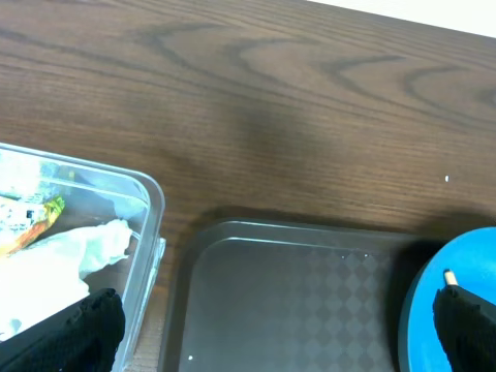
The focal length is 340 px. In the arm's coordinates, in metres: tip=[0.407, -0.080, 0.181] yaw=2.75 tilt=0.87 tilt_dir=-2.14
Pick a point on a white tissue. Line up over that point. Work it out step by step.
White tissue: pixel (40, 285)
Going straight down, the gripper lands at: (224, 317)
Gap right in the image ≈ -0.128 m
Gap up in the image ≈ 0.017 m
Image right, in the arm's axes = (cos(yaw), sin(yaw)) = (cos(2.75), sin(2.75)) = (-0.924, 0.382)
Image up, in the arm's axes = (-sin(yaw), cos(yaw)) = (-0.382, -0.924)
Move = gap right × image right + gap up × image up = -0.128 × (-0.924, 0.382) + 0.017 × (-0.382, -0.924) = (0.112, -0.065) m
Goal = tip + move = (0.407, -0.080) + (0.112, -0.065) = (0.519, -0.145) m
Distance to move = √(0.112² + (-0.065)²) = 0.129 m
Lined up before moving (within 0.02 m)? 0.129 ≥ 0.02, so no
